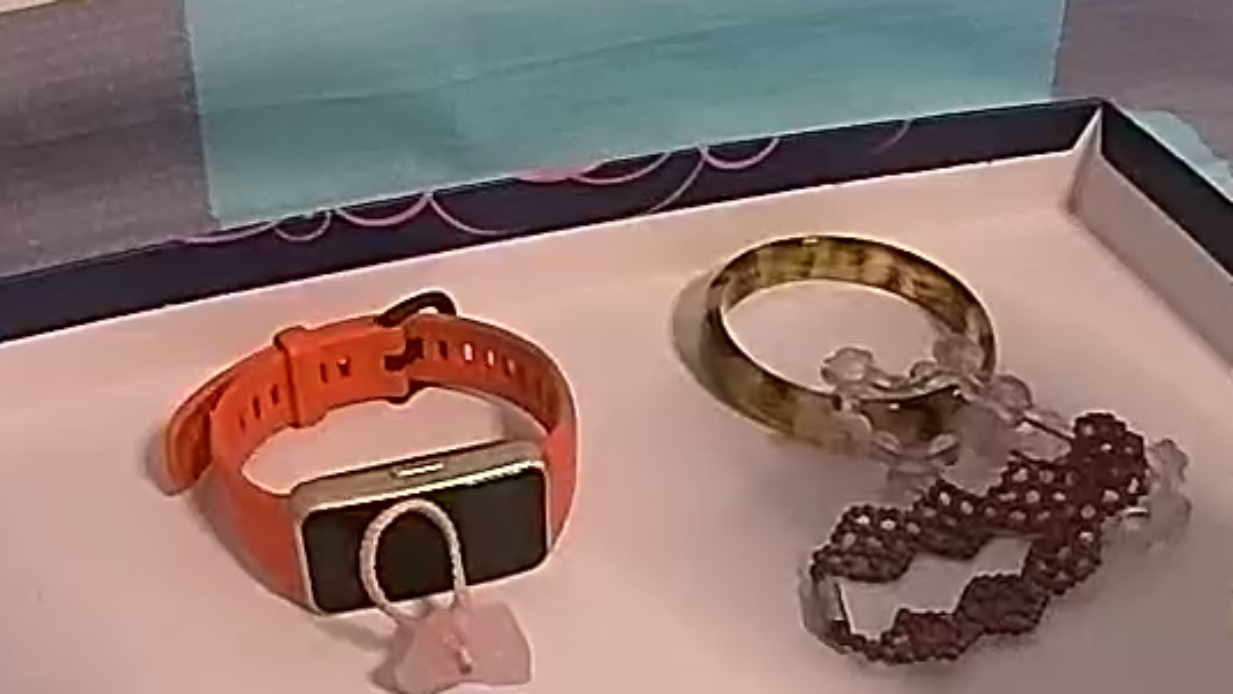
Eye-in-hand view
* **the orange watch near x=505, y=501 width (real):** 3 in.
